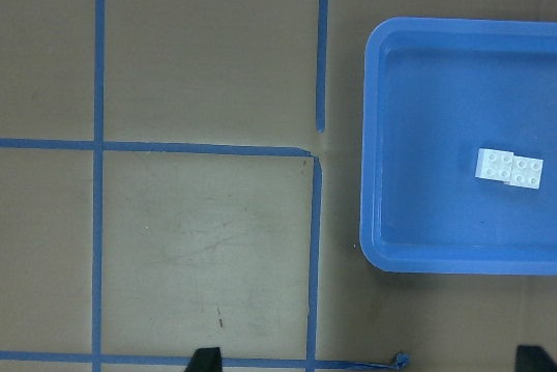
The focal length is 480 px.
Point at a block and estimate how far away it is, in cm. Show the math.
Pixel: (493, 164)
Opposite edges: (478, 162), (511, 167)
Size in the image = √((511 - 478)² + (167 - 162)²) = 33 px
Actual size ≈ 3.5 cm
Depth = focal length · actual size / size in the image = 480 · 3.5 / 33 = 50.9 cm
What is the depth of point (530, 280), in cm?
54.8
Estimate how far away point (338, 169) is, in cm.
53.6
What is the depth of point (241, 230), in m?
0.538
